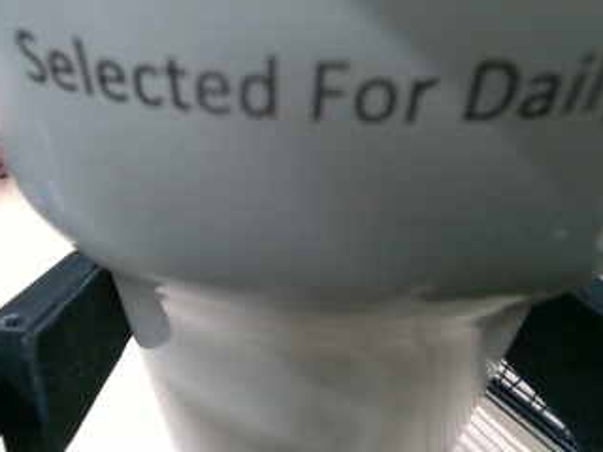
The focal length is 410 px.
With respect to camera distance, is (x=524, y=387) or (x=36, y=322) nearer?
(x=36, y=322)

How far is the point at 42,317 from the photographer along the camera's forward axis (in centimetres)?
5.9

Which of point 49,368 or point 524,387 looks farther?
point 524,387

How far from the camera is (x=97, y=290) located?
0.07 meters

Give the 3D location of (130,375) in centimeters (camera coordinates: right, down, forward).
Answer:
(-8.0, 7.1, 18.7)

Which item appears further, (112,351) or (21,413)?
(112,351)

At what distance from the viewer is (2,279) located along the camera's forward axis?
0.769 feet

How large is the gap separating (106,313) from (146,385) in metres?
0.13

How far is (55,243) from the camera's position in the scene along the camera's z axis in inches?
10.46

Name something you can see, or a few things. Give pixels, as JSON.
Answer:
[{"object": "tumbler", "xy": [321, 189]}]

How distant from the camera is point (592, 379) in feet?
0.23

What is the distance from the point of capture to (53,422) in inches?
2.41

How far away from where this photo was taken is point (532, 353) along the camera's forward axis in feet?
0.27

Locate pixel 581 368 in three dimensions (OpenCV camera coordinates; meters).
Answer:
(0.046, 0.024, 0.072)

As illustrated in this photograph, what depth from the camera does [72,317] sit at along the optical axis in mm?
64
